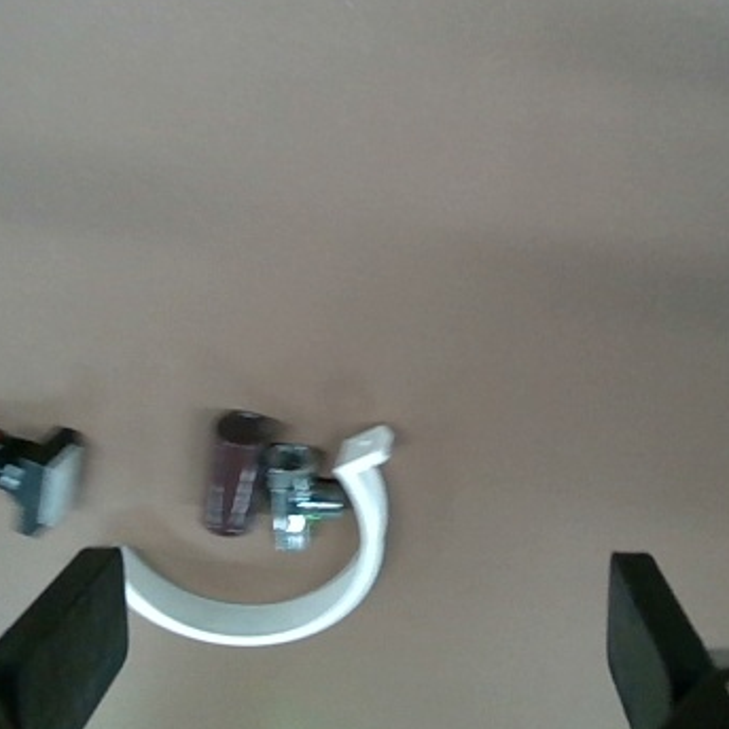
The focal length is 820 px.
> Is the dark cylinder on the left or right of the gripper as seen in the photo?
left
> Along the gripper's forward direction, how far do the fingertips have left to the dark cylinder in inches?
9.6 inches
